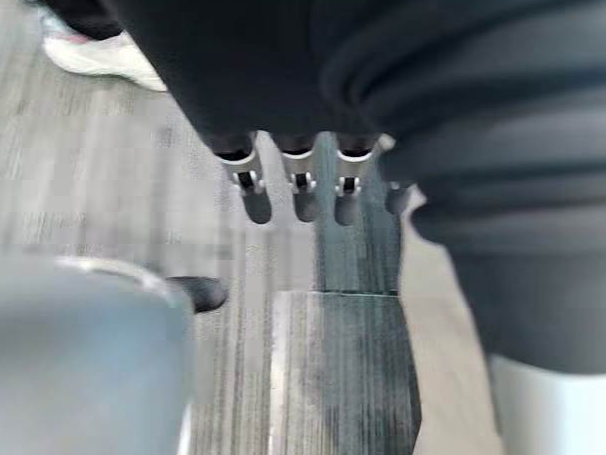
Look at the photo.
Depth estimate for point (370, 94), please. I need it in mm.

66 mm

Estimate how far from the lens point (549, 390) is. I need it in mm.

60 mm

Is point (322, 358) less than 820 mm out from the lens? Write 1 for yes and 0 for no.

1

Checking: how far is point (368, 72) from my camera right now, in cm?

6.3 cm

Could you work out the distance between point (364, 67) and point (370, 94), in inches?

0.2 in

